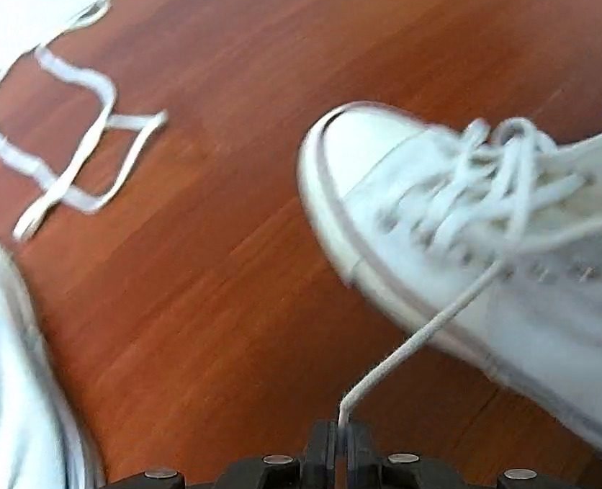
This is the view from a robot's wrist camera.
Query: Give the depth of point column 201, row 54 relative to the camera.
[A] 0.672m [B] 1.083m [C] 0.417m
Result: C
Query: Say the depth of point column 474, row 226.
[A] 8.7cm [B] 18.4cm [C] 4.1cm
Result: B
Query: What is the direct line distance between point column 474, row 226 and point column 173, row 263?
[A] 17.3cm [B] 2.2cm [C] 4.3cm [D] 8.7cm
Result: A
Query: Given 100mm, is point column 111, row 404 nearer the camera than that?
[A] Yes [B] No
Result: B
